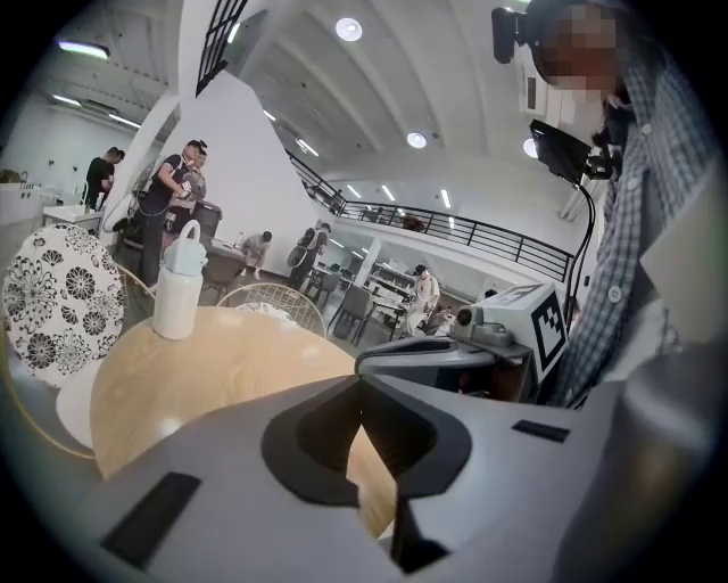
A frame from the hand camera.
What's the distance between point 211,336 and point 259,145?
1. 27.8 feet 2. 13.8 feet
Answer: 2.
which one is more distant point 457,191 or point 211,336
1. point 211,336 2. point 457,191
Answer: 2.
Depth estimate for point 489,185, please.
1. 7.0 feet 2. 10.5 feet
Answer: 2.
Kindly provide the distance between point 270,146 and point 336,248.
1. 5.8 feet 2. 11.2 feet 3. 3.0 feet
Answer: 2.
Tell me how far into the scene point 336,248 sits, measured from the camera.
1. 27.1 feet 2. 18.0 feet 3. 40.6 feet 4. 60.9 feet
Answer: 2.
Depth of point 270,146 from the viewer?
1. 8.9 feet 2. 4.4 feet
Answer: 1.
